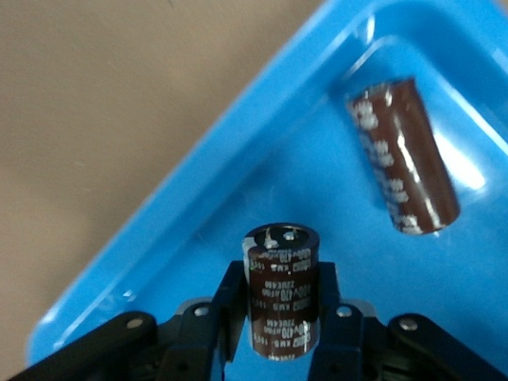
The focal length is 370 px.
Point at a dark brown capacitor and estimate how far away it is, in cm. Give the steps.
Location: (282, 306)
Edges: (280, 223), (281, 360)
Apparent size = sqrt((281 - 280)**2 + (360 - 223)**2) = 137 px
Physical size ~ 5.2 cm
Distance = focal length * physical size / apparent size = 370 * 5.2 / 137 = 14.0 cm
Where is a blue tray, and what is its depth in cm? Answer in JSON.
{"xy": [188, 200], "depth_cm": 14.7}
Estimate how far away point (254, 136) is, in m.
0.142
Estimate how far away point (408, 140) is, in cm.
14.1
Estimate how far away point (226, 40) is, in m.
0.165
